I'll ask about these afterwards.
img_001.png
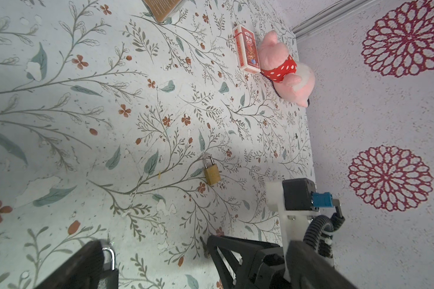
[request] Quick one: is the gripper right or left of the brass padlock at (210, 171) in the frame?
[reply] left
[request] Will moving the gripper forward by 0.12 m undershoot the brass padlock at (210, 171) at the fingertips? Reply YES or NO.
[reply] YES
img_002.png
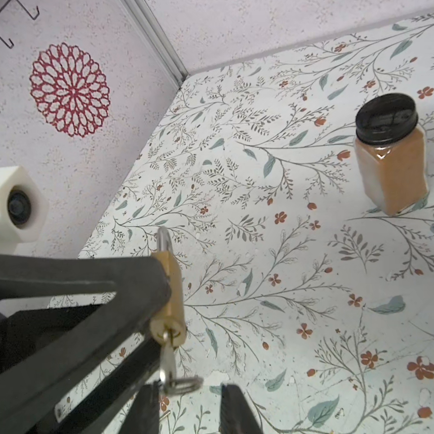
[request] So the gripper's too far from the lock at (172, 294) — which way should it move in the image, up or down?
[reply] up
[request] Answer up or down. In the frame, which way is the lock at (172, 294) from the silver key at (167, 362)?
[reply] up
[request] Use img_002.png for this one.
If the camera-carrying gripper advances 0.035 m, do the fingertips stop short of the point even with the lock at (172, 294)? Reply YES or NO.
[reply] NO
